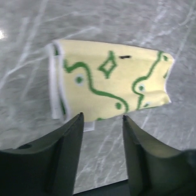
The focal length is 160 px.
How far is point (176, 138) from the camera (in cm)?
46.5
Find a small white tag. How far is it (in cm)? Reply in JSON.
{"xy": [88, 127], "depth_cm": 29.6}
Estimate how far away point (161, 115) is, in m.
0.405
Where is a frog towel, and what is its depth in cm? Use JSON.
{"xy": [109, 83], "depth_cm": 28.2}
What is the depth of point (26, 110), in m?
0.233
